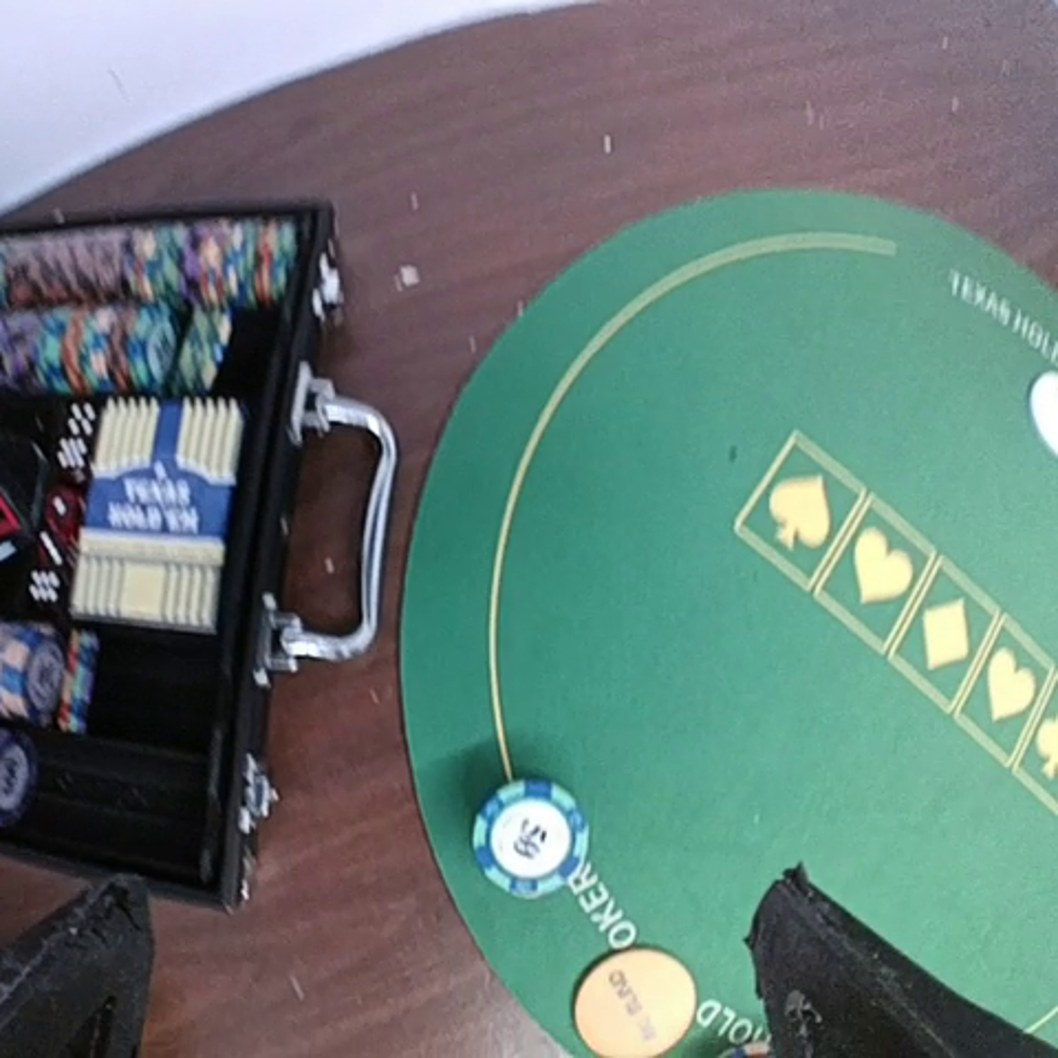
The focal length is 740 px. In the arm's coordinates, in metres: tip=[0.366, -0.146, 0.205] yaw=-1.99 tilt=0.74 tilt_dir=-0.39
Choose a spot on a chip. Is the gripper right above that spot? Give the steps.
Chip: at (527, 832)
Where the gripper would land: (468, 837)
Error right in the image ≈ 0.021 m
Error up in the image ≈ 0.002 m
Image right, in the arm's axes = (cos(yaw), sin(yaw)) = (cos(-1.99), sin(-1.99)) = (-0.407, -0.913)
Image up, in the arm's axes = (-sin(yaw), cos(yaw)) = (0.913, -0.407)
Move = error right * image right + error up * image up = 0.021 * (-0.407, -0.913) + 0.002 * (0.913, -0.407) = (-0.007, -0.020) m
Target = tip + move = (0.366, -0.146) + (-0.007, -0.020) = (0.359, -0.166) m
Distance to move = sqrt((-0.007)^2 + (-0.020)^2) = 0.021 m
Lined up (within 0.02 m)? 0.021 >= 0.02, so no
